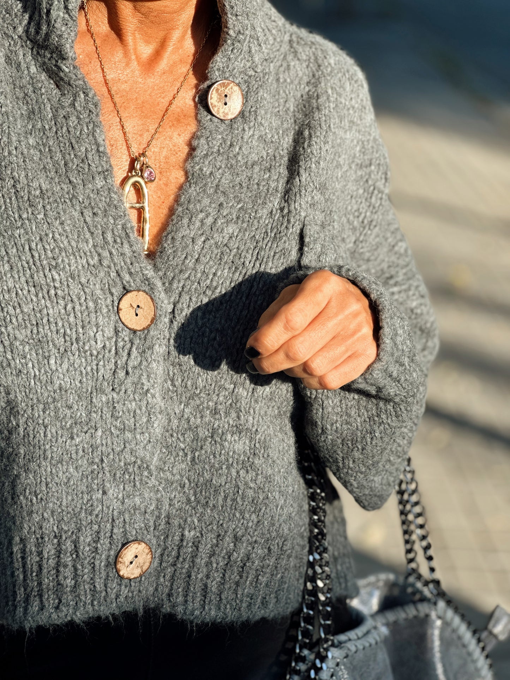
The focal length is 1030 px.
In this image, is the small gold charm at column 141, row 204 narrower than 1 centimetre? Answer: nope
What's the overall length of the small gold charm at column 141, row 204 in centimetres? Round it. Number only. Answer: 8
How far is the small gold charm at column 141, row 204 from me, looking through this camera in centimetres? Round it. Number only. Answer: 87
